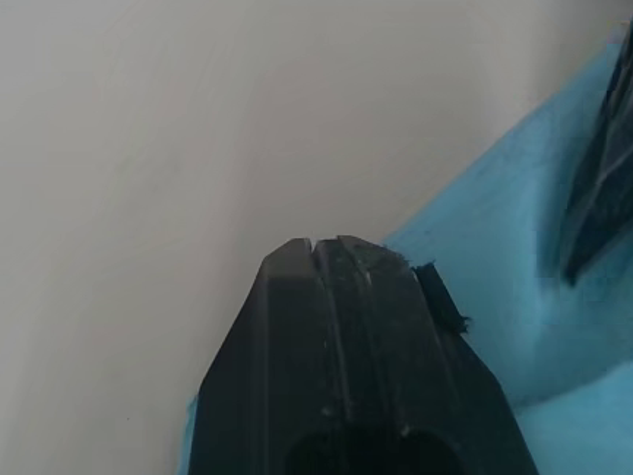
- farther of the spot at (509, 16) and the spot at (272, 268): spot at (509, 16)
- camera-to-spot at (569, 459) distance (cm): 8
- Euclidean the spot at (192, 288)–the spot at (272, 268) (cm): 4
